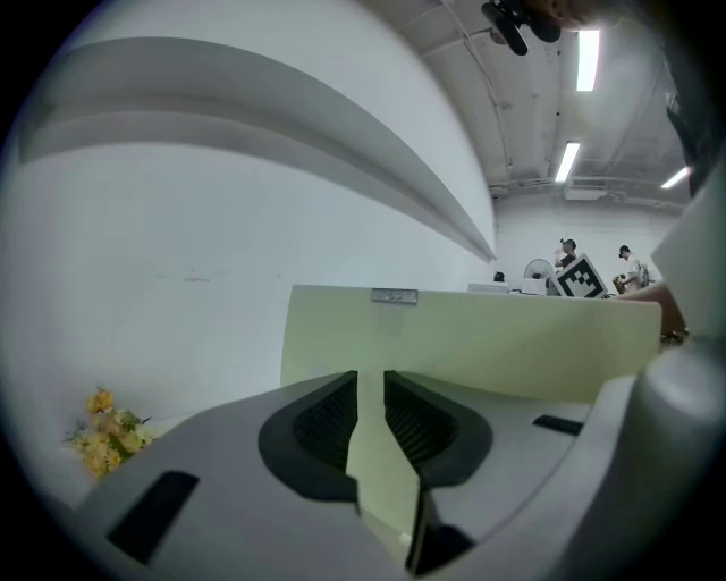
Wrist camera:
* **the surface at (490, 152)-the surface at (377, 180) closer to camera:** the surface at (377, 180)
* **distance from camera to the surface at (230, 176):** 27.3 cm
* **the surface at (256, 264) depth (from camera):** 33.8 cm
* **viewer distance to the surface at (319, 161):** 41.9 cm
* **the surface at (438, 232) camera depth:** 103.5 cm
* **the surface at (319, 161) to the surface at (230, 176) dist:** 24.9 cm
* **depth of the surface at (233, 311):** 30.6 cm
